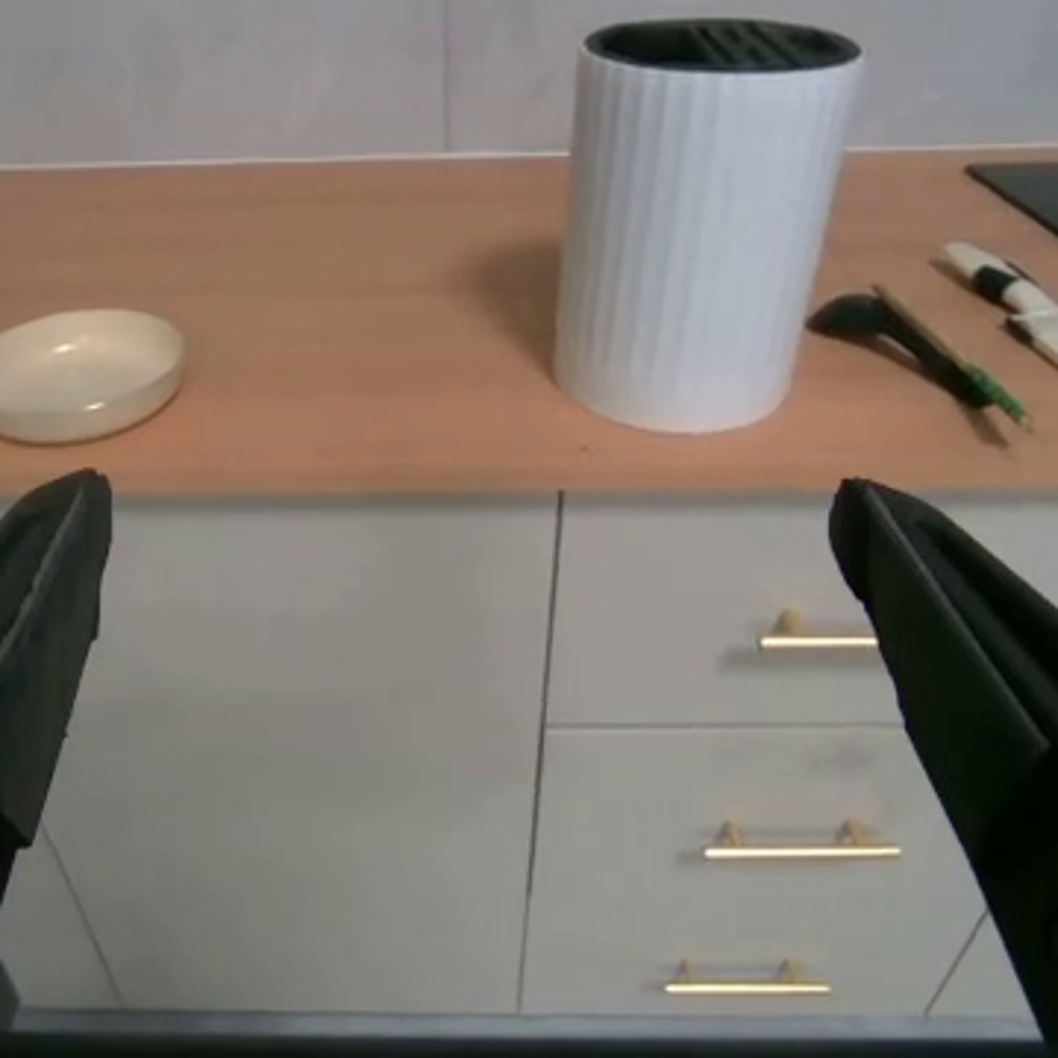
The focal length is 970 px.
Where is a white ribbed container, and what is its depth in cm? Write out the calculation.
Location: (709, 148)
Endpoints: (572, 215), (821, 236)
Size in the image = √((821 − 572)² + (236 − 215)²) = 250 px
Physical size ≈ 12.3 cm
Depth = focal length × physical size / size in the image = 970 × 12.3 / 250 = 47.7 cm
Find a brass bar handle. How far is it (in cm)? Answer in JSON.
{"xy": [853, 847], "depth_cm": 71.5}
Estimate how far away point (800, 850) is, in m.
0.72
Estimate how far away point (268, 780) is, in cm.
69.9
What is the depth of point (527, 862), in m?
0.75
